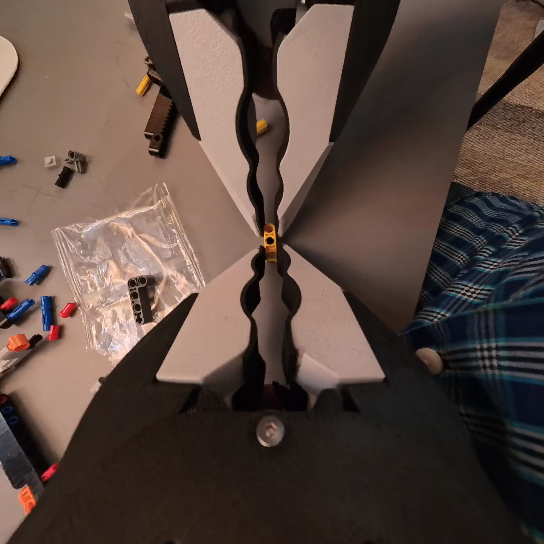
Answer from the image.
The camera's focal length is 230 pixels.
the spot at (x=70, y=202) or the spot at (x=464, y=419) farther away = spot at (x=70, y=202)
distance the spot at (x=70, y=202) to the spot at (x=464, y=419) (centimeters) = 25.9
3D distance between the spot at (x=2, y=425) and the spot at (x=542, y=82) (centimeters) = 174.1
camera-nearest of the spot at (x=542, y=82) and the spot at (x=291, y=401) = spot at (x=291, y=401)
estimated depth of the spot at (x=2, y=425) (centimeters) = 14.0
